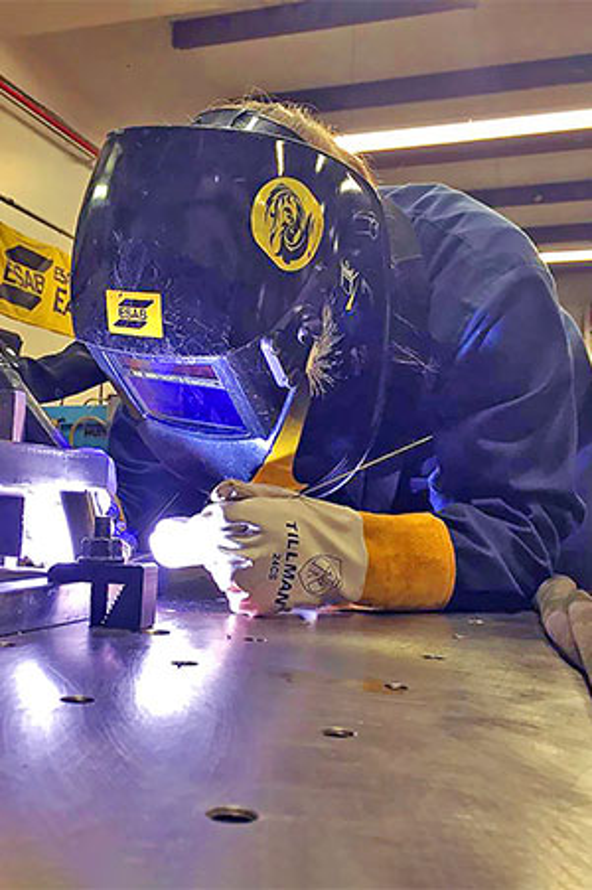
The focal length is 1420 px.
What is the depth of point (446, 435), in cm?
131.4
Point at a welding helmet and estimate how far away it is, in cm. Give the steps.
Position in the image: (235, 298)
Edges: (168, 129), (326, 492)
Size in pixels = sqrt((326 - 168)^2 + (492 - 129)^2) = 396 px
Actual size: about 32.9 cm
Distance = focal length * actual size / size in pixels = 1420 * 32.9 / 396 = 118.0 cm
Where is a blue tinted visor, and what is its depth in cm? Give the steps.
Position in the image: (202, 391)
Edges: (97, 362), (285, 405)
Size in pixels = sqrt((285 - 97)^2 + (405 - 362)^2) = 193 px
Actual size: about 16.3 cm
Distance = focal length * actual size / size in pixels = 1420 * 16.3 / 193 = 119.9 cm
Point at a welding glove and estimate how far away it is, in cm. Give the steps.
Position in the image: (316, 551)
Edges: (154, 535), (450, 571)
Size in pixels = sqrt((450 - 154)^2 + (571 - 535)^2) = 298 px
Actual size: about 24.9 cm
Distance = focal length * actual size / size in pixels = 1420 * 24.9 / 298 = 118.7 cm
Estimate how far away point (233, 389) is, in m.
1.172
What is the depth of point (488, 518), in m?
1.252
